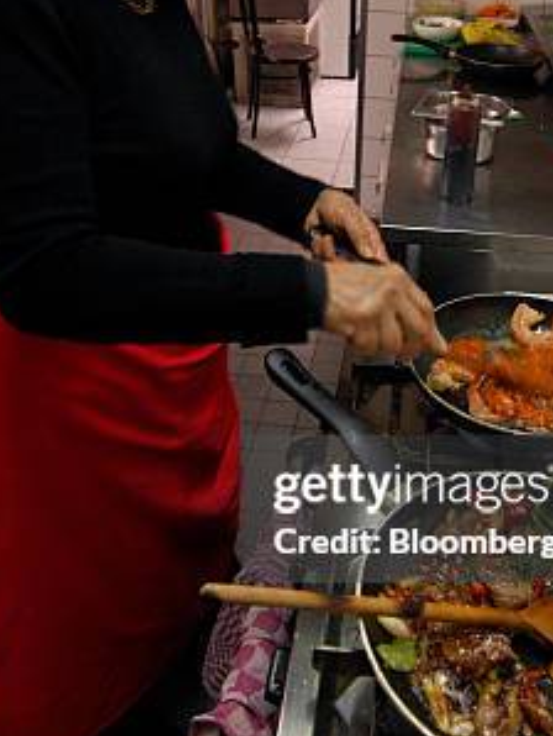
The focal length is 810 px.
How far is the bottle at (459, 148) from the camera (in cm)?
182.8
